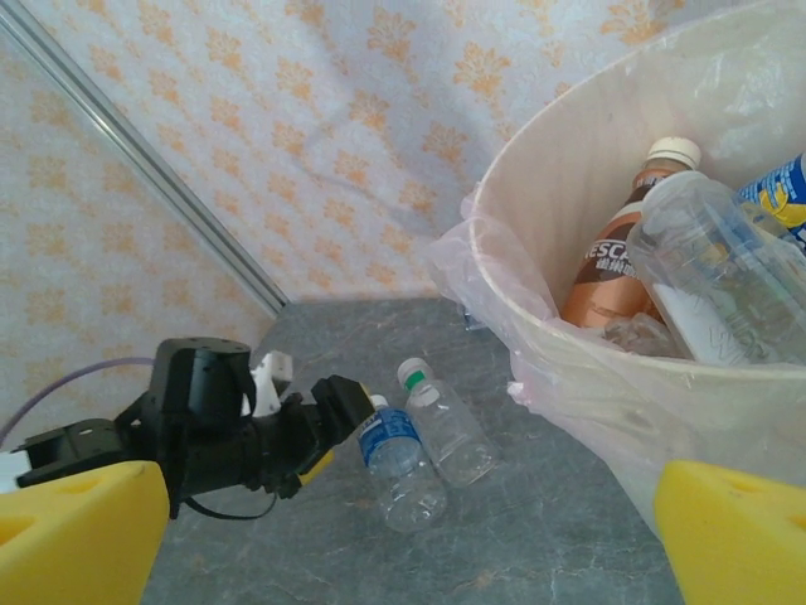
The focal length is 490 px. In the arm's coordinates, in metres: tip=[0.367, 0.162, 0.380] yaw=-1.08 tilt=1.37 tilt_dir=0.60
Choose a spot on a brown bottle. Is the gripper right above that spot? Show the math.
Brown bottle: pixel (617, 271)
Going straight down, the gripper lands: below the picture
Offset right in the picture ≈ 0.069 m
Offset up in the picture ≈ 0.183 m
Picture right, in the arm's axes = (cos(yaw), sin(yaw)) = (cos(-1.08), sin(-1.08)) = (0.471, -0.882)
Picture up, in the arm's axes = (-sin(yaw), cos(yaw)) = (0.882, 0.471)
Move = offset right · picture right + offset up · picture up = 0.069 · (0.471, -0.882) + 0.183 · (0.882, 0.471) = (0.194, 0.025) m
New position = tip + move = (0.367, 0.162) + (0.194, 0.025) = (0.561, 0.187) m
Distance to move = √(0.194² + 0.025²) = 0.196 m
Lined up (within 0.02 m)? 0.196 ≥ 0.02, so no
